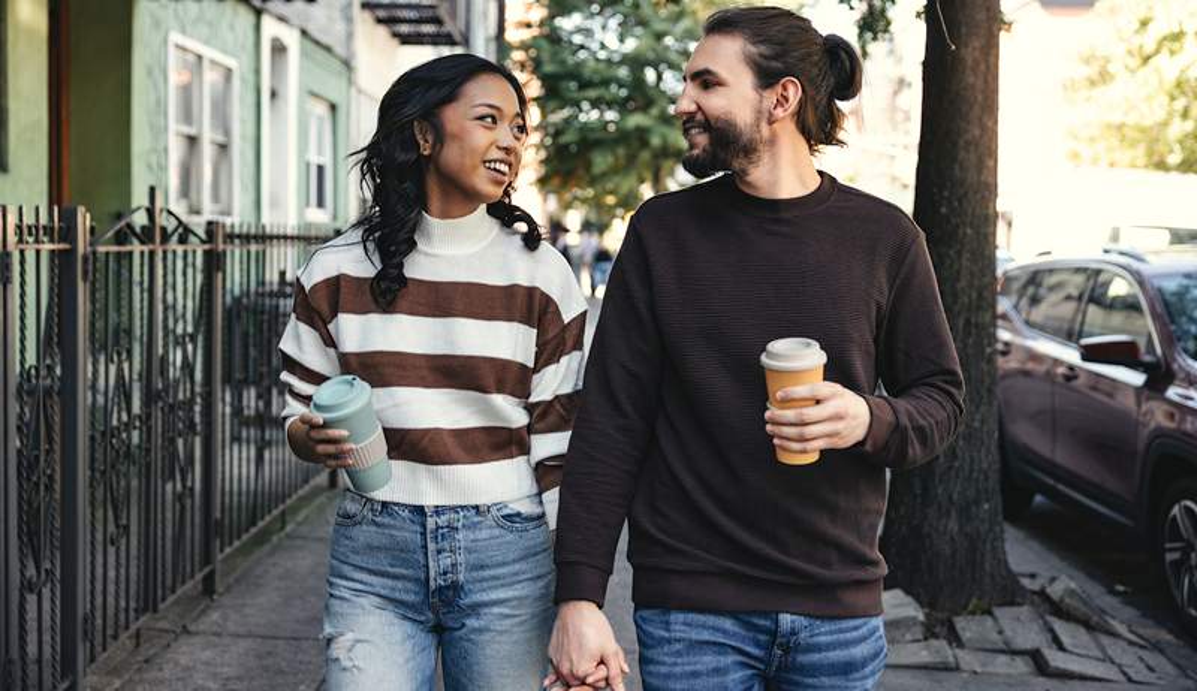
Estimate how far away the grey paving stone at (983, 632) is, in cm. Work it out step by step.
Opposite edges: (952, 619), (1007, 648)
True span ≈ 25.5 cm
Apparent span = √((1007 − 952)² + (648 − 619)²) = 62 px
Focal length ≈ 1390 px
Distance = focal length × true span / apparent span = 1390 × 25.5 / 62 = 571.7 cm
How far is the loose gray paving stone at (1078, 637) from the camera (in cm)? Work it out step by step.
Opposite edges: (1046, 616), (1104, 658)
True span ≈ 29.5 cm
Apparent span = √((1104 − 1046)² + (658 − 616)²) = 72 px
Distance = focal length × true span / apparent span = 1390 × 29.5 / 72 = 569.5 cm
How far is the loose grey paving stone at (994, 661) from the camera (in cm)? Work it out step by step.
Opposite edges: (956, 660), (1035, 668)
True span ≈ 31.2 cm
Apparent span = √((1035 − 956)² + (668 − 660)²) = 79 px
Distance = focal length × true span / apparent span = 1390 × 31.2 / 79 = 549.0 cm
